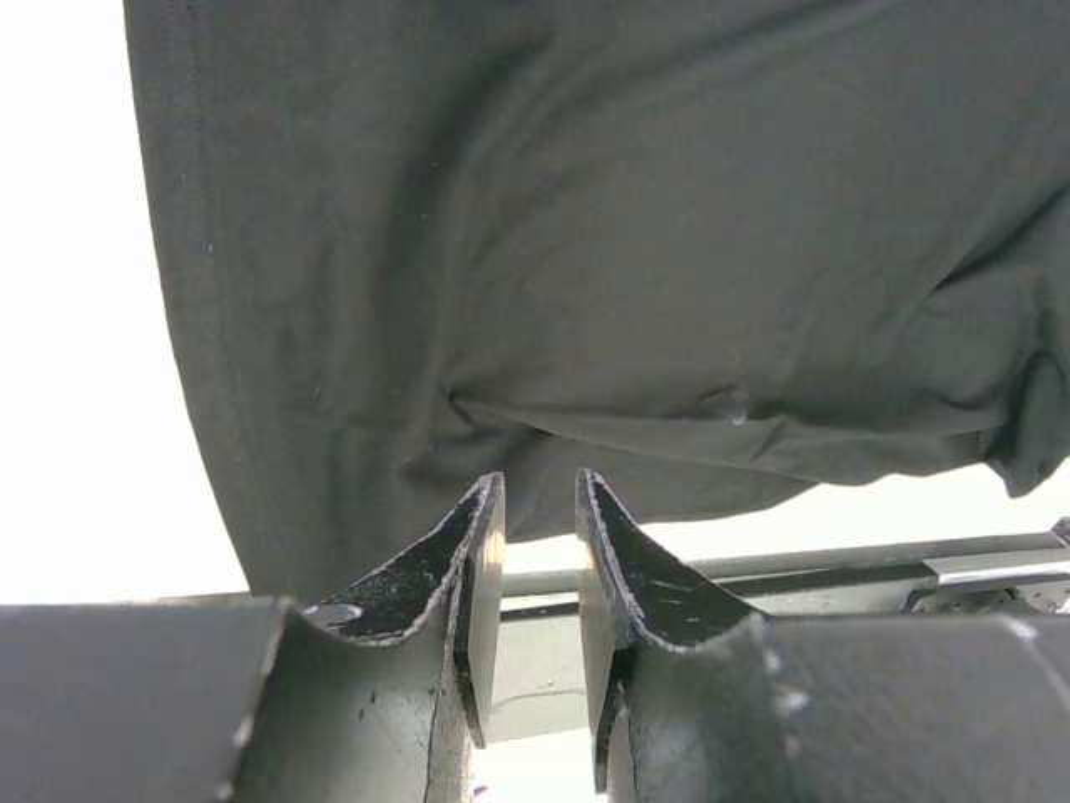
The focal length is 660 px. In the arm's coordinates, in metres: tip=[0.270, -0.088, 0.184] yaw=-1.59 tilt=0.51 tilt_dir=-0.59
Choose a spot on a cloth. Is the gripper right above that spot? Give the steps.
Cloth: pixel (729, 255)
Spot straight below the gripper: (430, 284)
Gap right in the image ≈ 0.154 m
Gap up in the image ≈ 0.002 m
Image right, in the arm's axes = (cos(yaw), sin(yaw)) = (cos(-1.59), sin(-1.59)) = (-0.019, -1.000)
Image up, in the arm's axes = (-sin(yaw), cos(yaw)) = (1.000, -0.019)
Move = gap right × image right + gap up × image up = 0.154 × (-0.019, -1.000) + 0.002 × (1.000, -0.019) = (-0.001, -0.154) m
Goal = tip + move = (0.270, -0.088) + (-0.001, -0.154) = (0.269, -0.242) m
Distance to move = √((-0.001)² + (-0.154)²) = 0.154 m
Lined up (within 0.02 m)? 0.154 ≥ 0.02, so no
